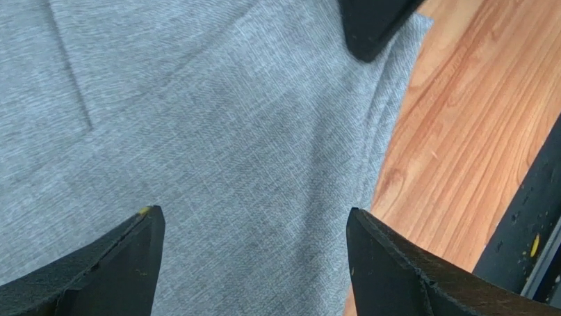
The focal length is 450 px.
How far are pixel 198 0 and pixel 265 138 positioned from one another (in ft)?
0.255

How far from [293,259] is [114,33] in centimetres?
13.5

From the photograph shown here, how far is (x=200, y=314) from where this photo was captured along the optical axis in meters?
0.192

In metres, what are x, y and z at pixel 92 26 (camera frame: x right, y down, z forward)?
(-0.089, -0.062, 0.210)

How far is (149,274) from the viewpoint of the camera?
5.06 inches

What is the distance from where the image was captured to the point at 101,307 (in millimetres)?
89

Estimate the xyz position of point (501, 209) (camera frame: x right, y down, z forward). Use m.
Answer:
(0.111, 0.026, 0.233)

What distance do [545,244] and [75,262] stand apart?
0.249 meters

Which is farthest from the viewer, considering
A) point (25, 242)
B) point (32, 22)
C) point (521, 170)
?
point (521, 170)

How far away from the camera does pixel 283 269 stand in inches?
7.93

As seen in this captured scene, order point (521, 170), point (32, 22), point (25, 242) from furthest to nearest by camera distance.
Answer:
1. point (521, 170)
2. point (32, 22)
3. point (25, 242)

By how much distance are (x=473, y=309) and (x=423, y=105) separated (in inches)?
6.96

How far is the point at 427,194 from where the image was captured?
22.6cm

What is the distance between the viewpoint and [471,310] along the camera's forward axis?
72mm

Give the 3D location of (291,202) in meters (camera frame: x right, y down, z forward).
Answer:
(0.005, 0.021, 0.210)

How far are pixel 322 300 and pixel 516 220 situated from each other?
0.126 meters

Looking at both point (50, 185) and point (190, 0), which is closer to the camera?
point (50, 185)

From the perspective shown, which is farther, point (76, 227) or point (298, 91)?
point (298, 91)

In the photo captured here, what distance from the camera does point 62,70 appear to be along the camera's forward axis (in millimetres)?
202

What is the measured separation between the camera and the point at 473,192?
232 mm

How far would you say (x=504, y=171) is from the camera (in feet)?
0.781

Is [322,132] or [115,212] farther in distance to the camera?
[322,132]

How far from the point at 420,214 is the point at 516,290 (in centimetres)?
7.4
